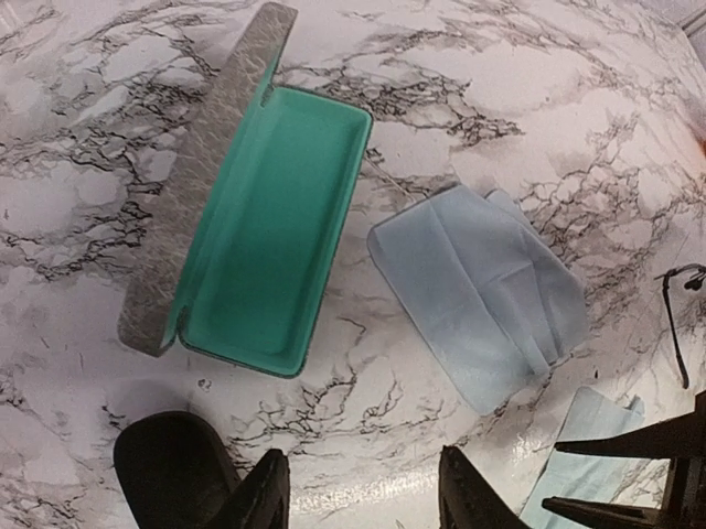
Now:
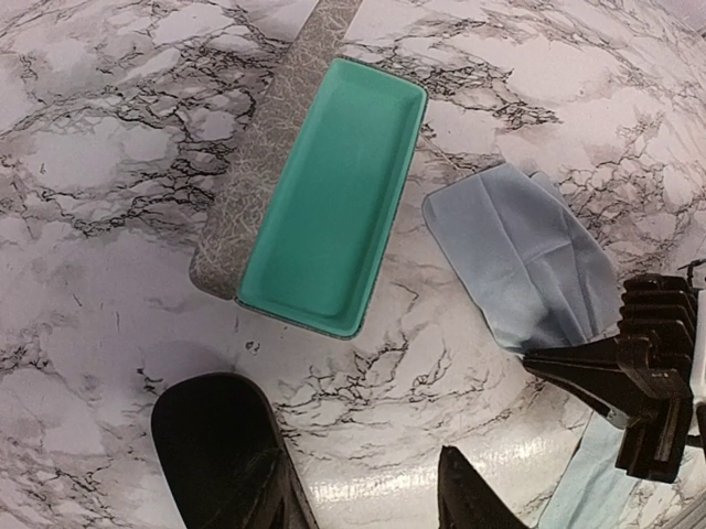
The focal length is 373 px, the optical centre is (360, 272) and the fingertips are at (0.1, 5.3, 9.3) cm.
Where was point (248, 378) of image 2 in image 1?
[200, 416]
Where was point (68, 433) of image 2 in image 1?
[46, 465]
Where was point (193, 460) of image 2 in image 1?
[151, 492]
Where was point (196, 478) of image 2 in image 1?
[155, 509]
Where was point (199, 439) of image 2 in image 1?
[155, 473]
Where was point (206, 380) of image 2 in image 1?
[158, 420]
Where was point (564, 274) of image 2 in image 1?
[524, 298]
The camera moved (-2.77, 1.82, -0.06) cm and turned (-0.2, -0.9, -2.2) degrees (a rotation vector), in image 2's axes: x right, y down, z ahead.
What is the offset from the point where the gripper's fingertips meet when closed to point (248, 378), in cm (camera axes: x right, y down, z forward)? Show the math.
Match in image 1: (200, 416)
Lens distortion: too large to triangulate
Estimated depth ~ 16.8 cm
Right of the camera ~ -5.3 cm
Down from the camera ~ 5.1 cm
Offset = (right, down, depth) - fingertips = (-5.3, 5.1, 16.8) - (0.1, 5.3, 9.3) = (-5.4, -0.2, 7.5) cm
Between the fingers? no
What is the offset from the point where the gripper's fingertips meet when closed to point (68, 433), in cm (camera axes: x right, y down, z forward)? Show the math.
Match in image 1: (46, 465)
Lens distortion: too large to triangulate
Estimated depth ~ 15.5 cm
Right of the camera ~ -16.7 cm
Down from the camera ~ 9.3 cm
Offset = (right, down, depth) - fingertips = (-16.7, 9.3, 15.5) - (0.1, 5.3, 9.3) = (-16.8, 4.0, 6.2) cm
Between the fingers? no
